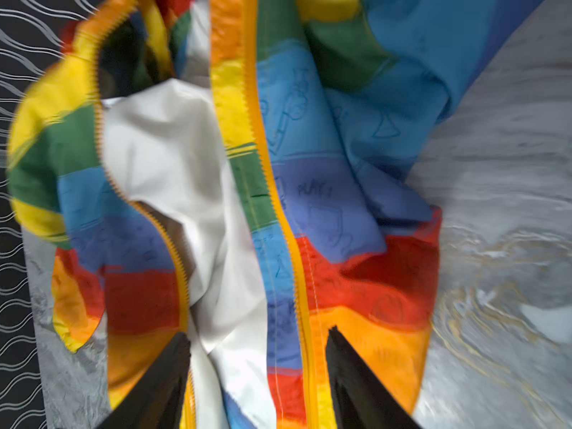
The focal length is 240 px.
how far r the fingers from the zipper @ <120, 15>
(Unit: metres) approx. 0.241 metres
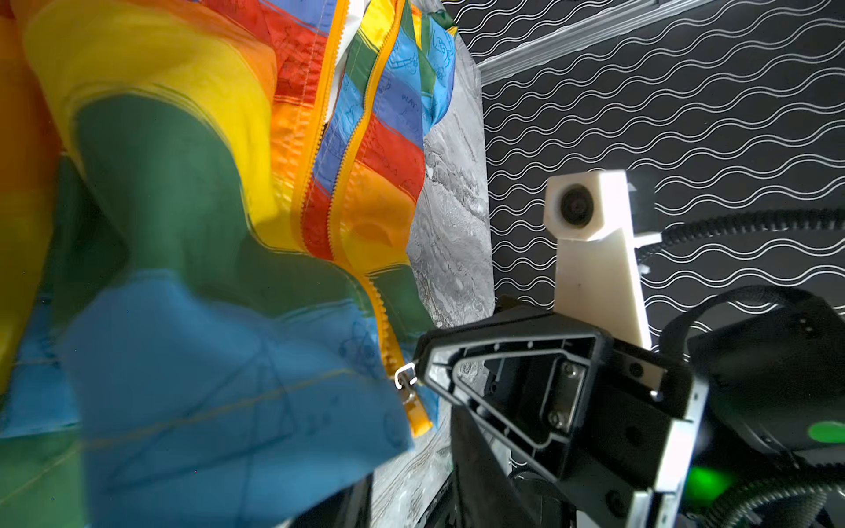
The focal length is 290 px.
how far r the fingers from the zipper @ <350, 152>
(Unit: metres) approx. 0.188 metres
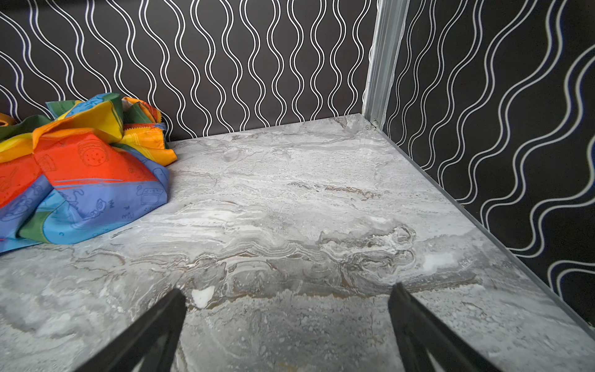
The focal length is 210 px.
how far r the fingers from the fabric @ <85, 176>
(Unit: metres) approx. 0.269 metres
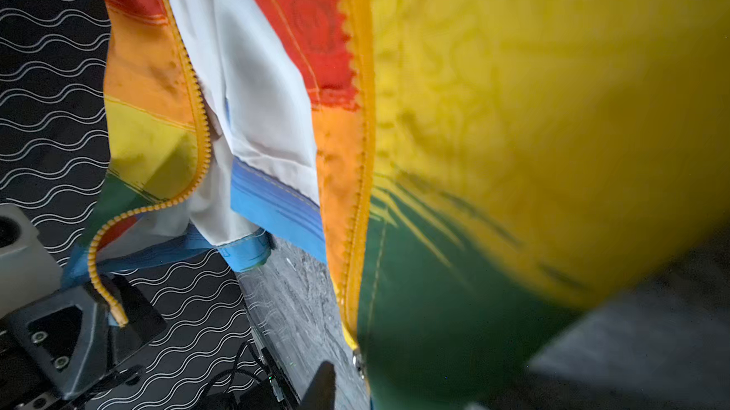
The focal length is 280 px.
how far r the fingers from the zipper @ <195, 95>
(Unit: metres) approx. 0.176 metres
